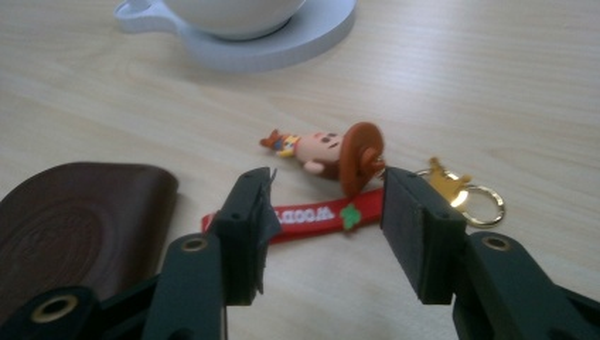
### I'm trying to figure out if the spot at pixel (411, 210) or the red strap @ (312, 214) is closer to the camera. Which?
the spot at pixel (411, 210)

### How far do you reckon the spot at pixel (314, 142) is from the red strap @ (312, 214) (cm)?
~3.6cm

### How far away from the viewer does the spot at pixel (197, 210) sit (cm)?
~16.9cm

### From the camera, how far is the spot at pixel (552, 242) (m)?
~0.129m

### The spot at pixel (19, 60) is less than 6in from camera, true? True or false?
false

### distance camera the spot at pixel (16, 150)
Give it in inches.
~8.9in

